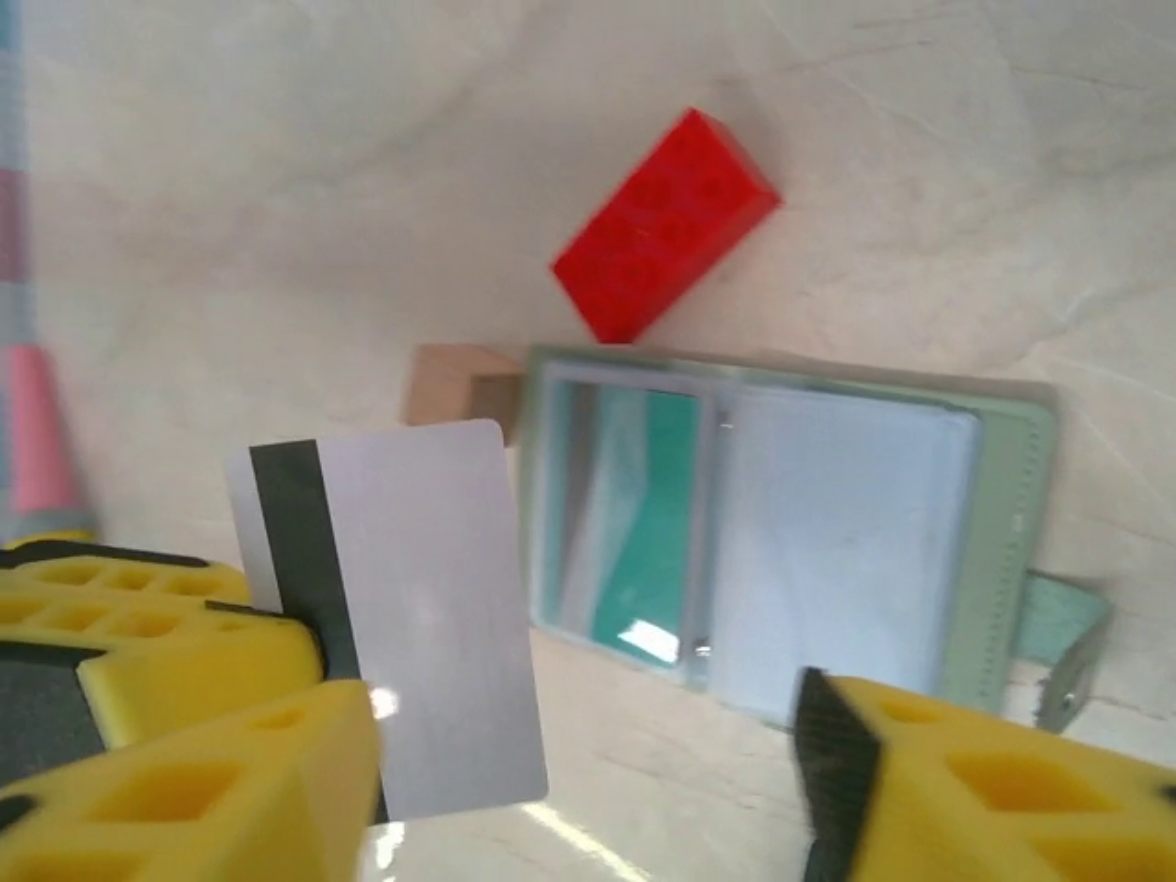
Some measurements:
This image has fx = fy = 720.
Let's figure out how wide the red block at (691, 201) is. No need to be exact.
Approximately 3cm.
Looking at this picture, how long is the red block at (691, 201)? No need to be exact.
It comes to about 6cm.
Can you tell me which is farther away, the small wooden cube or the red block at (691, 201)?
Farther: the small wooden cube
